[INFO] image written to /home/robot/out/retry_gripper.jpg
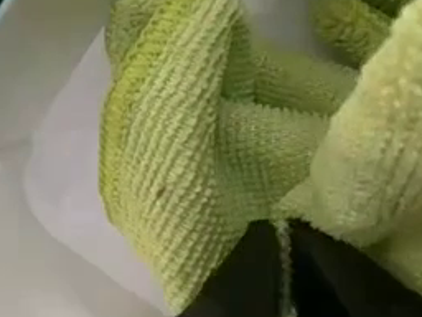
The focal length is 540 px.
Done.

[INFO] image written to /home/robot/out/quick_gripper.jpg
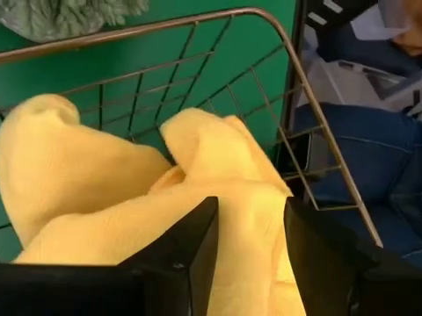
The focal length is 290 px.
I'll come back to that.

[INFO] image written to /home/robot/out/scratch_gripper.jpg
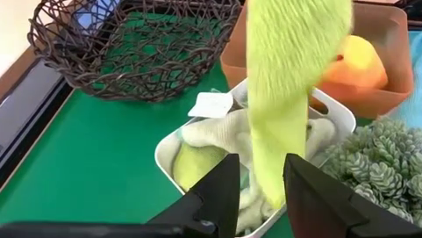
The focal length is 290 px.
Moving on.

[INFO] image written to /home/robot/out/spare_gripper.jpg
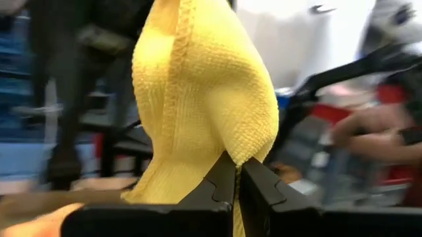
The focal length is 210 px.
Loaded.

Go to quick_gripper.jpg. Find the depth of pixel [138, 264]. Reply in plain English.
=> I'd say 58 millimeters.
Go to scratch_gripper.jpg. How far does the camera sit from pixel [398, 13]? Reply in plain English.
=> Pixel [398, 13] sits about 420 millimeters away.
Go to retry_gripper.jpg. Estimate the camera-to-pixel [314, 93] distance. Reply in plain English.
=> Looks like 124 millimeters.
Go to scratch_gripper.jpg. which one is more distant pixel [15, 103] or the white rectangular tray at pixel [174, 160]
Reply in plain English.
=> Farther: pixel [15, 103]
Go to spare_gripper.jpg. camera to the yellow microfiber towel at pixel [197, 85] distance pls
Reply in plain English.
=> About 105 millimeters from the camera.
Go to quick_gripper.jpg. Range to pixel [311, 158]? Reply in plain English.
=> I'd estimate 272 millimeters.
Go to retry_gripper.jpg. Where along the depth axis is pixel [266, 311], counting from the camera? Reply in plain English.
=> It's 69 millimeters away.
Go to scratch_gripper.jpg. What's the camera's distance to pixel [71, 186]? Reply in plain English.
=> The camera is 385 millimeters from pixel [71, 186].
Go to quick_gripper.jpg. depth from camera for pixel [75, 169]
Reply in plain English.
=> It's roughly 123 millimeters from the lens.
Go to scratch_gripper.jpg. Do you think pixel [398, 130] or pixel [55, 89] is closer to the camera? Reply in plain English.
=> The closer one is pixel [398, 130].
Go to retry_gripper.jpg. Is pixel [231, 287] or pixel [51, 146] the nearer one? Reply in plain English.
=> The nearer one is pixel [231, 287].
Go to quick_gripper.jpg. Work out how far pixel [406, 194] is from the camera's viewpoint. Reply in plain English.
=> Roughly 521 millimeters from the viewpoint.
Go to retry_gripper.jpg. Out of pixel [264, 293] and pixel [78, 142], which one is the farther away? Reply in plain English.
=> Probably pixel [78, 142].
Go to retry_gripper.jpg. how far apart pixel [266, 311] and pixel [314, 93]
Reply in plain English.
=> I'd say 67 millimeters.
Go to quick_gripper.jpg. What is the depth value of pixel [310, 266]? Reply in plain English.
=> Roughly 78 millimeters.
